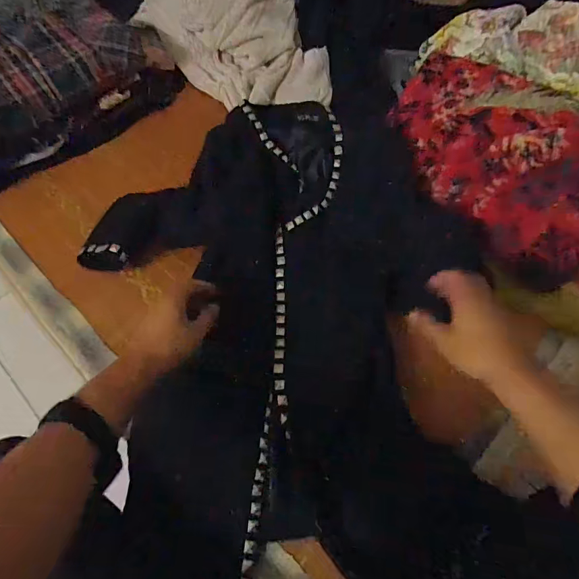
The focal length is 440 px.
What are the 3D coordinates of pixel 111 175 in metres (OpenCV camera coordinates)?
(-0.334, -0.215, 0.797)

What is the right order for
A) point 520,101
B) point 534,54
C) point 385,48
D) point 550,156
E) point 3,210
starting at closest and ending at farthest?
point 550,156
point 520,101
point 3,210
point 534,54
point 385,48

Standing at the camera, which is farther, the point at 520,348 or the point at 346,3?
the point at 346,3

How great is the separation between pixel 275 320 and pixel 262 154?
29.3 centimetres

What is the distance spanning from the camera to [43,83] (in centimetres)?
70.7

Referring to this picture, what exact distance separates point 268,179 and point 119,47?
37.5 centimetres

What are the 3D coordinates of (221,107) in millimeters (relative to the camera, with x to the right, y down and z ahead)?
(-135, -358, 837)

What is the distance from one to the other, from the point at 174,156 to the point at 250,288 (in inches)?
13.78

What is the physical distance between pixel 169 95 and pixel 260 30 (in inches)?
8.54

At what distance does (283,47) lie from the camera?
823mm

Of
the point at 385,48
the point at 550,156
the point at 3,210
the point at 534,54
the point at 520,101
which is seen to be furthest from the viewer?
the point at 385,48

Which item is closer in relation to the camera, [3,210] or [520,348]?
[520,348]

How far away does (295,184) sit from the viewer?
723 mm

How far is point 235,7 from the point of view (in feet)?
2.672

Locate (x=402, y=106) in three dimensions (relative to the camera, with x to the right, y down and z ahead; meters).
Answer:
(0.190, -0.310, 0.743)

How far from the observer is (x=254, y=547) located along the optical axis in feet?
1.772

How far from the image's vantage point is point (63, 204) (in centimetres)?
76.1

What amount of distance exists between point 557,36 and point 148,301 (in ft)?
2.897

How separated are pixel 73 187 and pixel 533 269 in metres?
0.754

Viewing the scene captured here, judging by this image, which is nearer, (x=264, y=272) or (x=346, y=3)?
(x=264, y=272)

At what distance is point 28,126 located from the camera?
2.341 ft

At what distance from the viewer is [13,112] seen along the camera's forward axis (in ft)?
2.268

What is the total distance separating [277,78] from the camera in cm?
82.8
